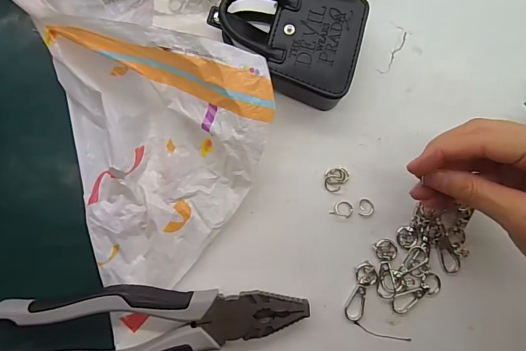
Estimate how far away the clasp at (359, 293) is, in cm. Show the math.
Opposite edges: (370, 262), (352, 323)
True size ~ 4.5 cm
Size in the image = sqrt((370 - 352)**2 + (323 - 262)**2) = 64 px
Focal length ~ 370 px
Depth = focal length * true size / size in the image = 370 * 4.5 / 64 = 26.0 cm
